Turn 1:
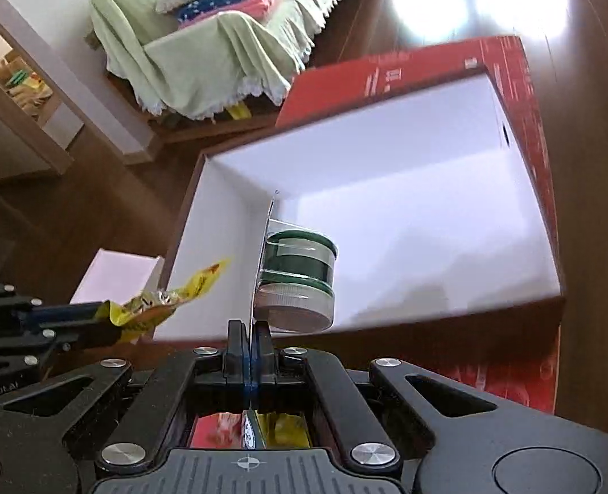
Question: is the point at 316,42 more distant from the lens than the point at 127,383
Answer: yes

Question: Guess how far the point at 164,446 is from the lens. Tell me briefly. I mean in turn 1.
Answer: 6.0 centimeters from the camera.

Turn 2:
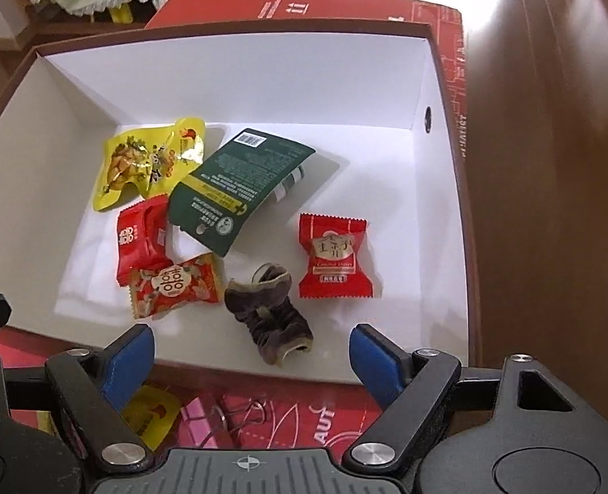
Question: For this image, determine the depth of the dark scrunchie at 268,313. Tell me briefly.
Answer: About 25.6 centimeters.

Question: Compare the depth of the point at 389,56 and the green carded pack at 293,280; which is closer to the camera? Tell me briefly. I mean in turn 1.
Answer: The green carded pack at 293,280, it seems.

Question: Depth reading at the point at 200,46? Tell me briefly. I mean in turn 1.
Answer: The depth is 142.8 centimeters.

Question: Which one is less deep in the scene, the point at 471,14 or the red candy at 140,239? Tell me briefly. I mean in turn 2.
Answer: The red candy at 140,239 is closest.

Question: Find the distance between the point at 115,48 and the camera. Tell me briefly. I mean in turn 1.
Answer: It's about 152.1 centimeters away.

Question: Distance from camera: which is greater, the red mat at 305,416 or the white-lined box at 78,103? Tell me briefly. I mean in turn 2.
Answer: The farther one is the white-lined box.

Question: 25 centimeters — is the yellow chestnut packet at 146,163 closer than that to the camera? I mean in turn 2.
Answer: no

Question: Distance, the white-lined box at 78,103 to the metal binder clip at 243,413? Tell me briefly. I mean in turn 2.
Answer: roughly 31.4 centimeters

